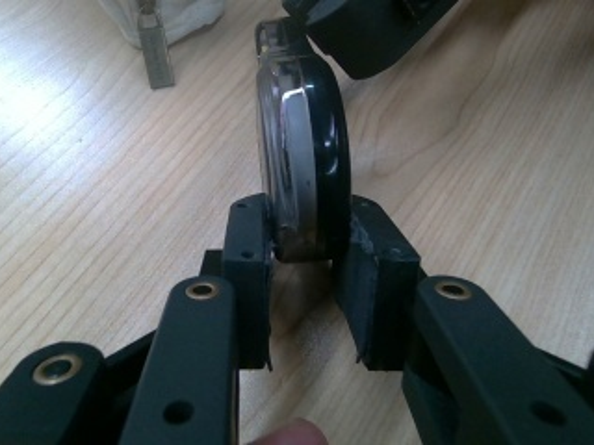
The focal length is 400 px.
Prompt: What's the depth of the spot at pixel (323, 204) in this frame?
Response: 77 mm, roughly.

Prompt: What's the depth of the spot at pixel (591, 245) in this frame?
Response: 112 mm, roughly.

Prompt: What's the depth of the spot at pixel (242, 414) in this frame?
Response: 95 mm, roughly.

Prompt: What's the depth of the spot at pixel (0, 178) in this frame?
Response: 135 mm, roughly.

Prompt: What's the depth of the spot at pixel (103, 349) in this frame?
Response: 104 mm, roughly.

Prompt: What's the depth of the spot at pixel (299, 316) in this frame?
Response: 106 mm, roughly.

